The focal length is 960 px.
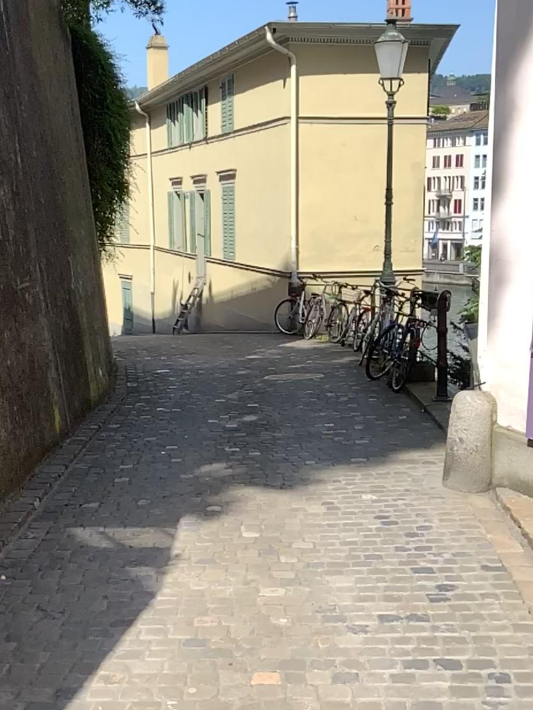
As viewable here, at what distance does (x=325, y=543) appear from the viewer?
461cm

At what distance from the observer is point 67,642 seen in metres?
3.44

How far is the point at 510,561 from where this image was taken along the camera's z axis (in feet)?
13.9

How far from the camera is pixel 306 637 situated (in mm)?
3461

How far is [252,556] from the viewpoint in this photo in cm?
441

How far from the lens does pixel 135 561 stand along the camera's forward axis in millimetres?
4335

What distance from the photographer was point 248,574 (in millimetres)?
4160

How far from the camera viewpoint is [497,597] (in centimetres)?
382

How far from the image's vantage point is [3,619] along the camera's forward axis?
3666 millimetres
